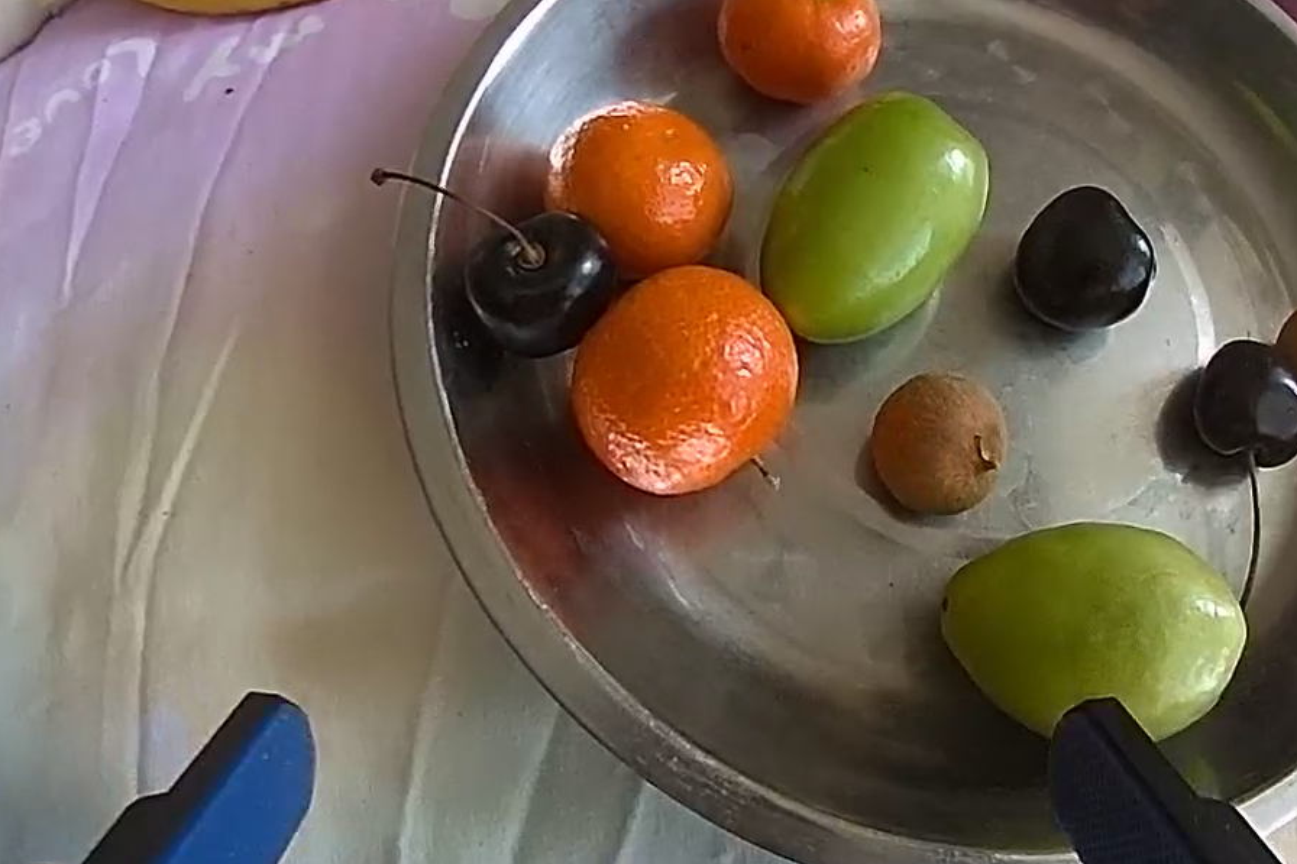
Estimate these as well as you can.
gripper opening for the small brown round fruit at [934, 442] - 3 centimeters
the dark cherry at [1087, 265] z-depth - 17 centimeters
